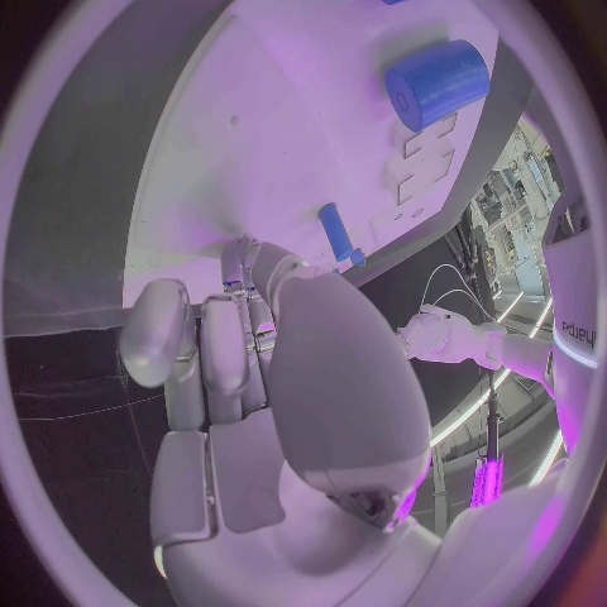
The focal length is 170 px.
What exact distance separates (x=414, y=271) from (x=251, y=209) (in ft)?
2.491

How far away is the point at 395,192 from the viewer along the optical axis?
0.458 ft

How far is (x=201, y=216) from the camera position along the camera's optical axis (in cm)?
10.6

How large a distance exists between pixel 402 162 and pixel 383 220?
0.372ft

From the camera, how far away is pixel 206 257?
148 mm

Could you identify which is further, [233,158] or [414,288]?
[414,288]

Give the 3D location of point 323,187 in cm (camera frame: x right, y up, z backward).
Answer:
(2.2, 7.8, -13.1)

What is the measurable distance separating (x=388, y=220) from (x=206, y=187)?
238 mm

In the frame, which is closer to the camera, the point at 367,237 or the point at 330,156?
the point at 330,156

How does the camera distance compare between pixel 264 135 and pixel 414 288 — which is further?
pixel 414 288

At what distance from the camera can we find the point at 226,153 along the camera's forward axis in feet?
0.249

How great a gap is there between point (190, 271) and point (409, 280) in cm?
78.5

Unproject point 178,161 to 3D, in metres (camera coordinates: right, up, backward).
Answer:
(-0.062, 0.060, -0.065)

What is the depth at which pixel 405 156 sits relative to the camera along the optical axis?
0.101 meters

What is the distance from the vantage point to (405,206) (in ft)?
0.634

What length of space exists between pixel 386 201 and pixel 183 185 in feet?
0.673

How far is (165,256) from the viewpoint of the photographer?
0.388 feet

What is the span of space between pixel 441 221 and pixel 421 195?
0.302m

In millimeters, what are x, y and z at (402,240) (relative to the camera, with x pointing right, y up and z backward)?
(267, 125, -372)

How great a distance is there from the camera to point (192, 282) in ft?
0.573

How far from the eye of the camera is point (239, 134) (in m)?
0.070

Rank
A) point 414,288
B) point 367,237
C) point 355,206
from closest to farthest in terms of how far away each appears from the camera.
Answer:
point 355,206, point 367,237, point 414,288

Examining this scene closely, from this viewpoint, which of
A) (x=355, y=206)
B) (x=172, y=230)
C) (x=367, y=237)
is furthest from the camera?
(x=367, y=237)
